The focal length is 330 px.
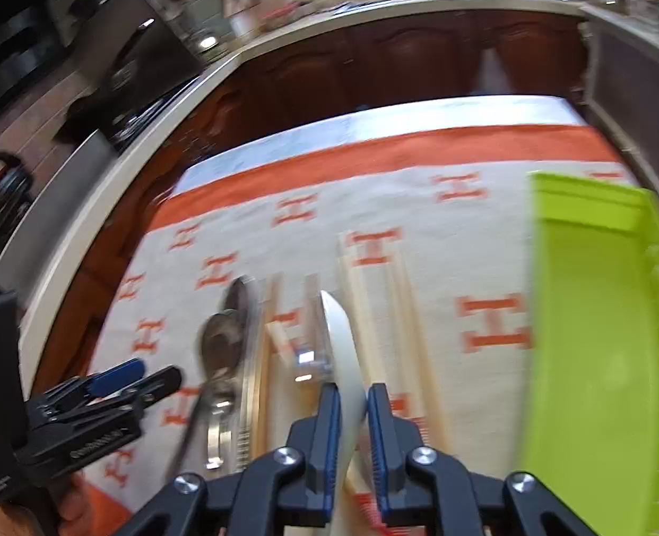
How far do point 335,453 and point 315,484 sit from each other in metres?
0.012

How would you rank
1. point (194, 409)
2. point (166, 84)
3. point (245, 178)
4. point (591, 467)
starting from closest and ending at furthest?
point (591, 467) → point (194, 409) → point (245, 178) → point (166, 84)

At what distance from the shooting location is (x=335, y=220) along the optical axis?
0.321 meters

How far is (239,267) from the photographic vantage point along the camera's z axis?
33.0 centimetres

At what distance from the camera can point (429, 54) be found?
0.790 meters

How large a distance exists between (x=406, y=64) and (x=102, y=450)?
3.507 feet

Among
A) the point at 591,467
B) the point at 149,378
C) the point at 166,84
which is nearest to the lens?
the point at 591,467

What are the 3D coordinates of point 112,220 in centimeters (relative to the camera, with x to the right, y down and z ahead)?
(-39.5, -9.8, 49.3)

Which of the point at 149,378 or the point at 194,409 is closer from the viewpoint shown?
the point at 149,378

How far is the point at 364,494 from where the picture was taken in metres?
0.157

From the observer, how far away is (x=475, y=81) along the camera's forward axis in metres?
0.818

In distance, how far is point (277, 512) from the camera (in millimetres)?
58

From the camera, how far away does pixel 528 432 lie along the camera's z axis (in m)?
0.151

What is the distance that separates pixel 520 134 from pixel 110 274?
66.1 cm

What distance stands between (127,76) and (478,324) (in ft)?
2.994

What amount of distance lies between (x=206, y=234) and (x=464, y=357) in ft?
1.090

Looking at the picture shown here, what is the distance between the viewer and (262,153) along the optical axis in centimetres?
48.7

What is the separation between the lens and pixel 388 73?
0.867m

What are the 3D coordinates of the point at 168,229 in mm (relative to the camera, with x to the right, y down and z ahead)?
(-243, -64, 449)

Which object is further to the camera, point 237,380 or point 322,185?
point 322,185

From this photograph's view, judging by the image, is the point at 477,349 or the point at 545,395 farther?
the point at 477,349

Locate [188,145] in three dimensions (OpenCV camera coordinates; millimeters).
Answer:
(-338, -301, 689)

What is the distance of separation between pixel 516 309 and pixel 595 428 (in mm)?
103
